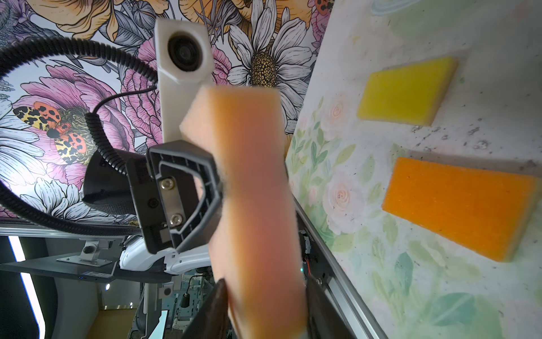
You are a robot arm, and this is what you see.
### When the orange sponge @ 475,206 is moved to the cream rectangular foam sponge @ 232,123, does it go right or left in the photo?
left

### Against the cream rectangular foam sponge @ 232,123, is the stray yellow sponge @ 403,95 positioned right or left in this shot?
right

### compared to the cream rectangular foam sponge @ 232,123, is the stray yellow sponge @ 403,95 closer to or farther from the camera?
farther

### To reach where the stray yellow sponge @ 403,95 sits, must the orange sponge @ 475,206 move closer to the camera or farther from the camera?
farther

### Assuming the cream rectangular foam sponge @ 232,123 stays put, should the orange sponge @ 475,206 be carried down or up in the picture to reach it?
up

